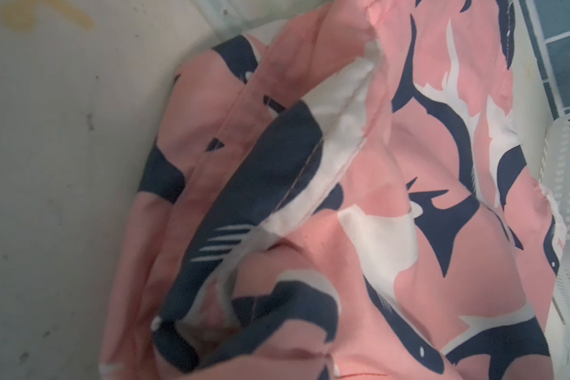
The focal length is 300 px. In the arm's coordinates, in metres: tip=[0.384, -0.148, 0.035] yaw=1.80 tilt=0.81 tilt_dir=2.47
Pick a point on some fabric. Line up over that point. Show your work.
Fabric: at (366, 218)
Spot straight below the gripper: (237, 347)
Offset right in the image ≈ 0.036 m
Offset up in the image ≈ 0.046 m
Image right, in the arm's axes = (cos(yaw), sin(yaw)) = (cos(1.80), sin(1.80)) = (-0.227, 0.974)
Image up, in the arm's axes = (-sin(yaw), cos(yaw)) = (-0.974, -0.227)
Move = offset right × image right + offset up × image up = 0.036 × (-0.227, 0.974) + 0.046 × (-0.974, -0.227) = (-0.053, 0.025) m
New position = tip + move = (0.384, -0.148) + (-0.053, 0.025) = (0.331, -0.123) m
Distance to move = √((-0.053)² + 0.025²) = 0.059 m
Lined up before moving (within 0.02 m)? 0.059 ≥ 0.02, so no
